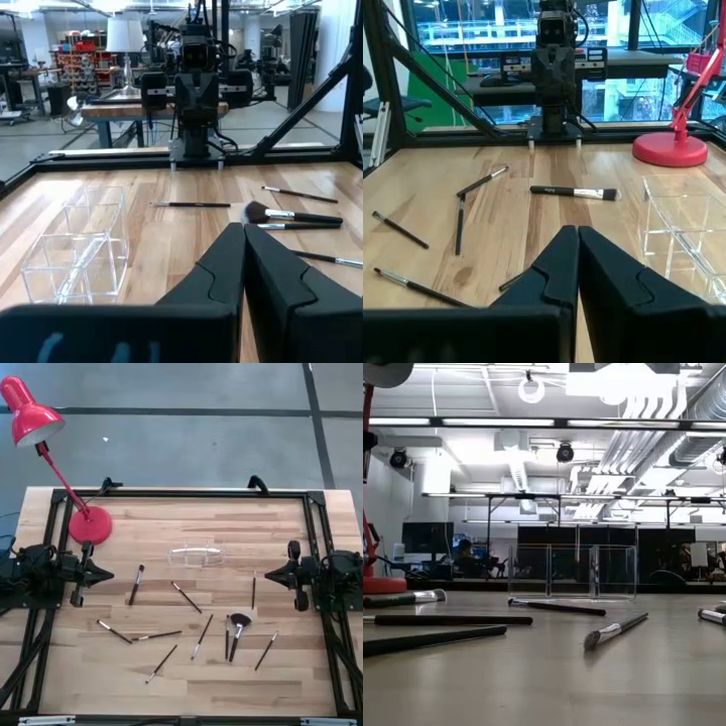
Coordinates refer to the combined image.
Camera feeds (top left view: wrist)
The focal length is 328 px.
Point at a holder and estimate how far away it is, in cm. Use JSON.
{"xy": [82, 253], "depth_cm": 42.8}
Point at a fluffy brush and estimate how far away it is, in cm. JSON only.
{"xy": [271, 213], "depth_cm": 50.8}
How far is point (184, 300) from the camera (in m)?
0.059
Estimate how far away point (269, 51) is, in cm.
382.0
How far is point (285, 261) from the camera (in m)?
0.077
